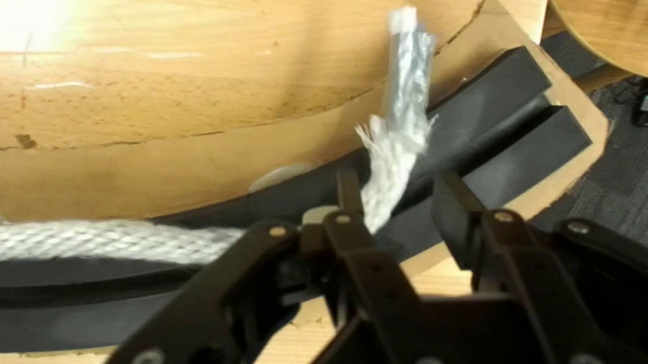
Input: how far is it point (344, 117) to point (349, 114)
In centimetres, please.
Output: ~0.3 centimetres
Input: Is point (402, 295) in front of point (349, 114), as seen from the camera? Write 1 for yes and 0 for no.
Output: 1
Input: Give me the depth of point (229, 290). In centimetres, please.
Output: ~9.4 centimetres
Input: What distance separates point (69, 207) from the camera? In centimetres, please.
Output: ~23.4 centimetres
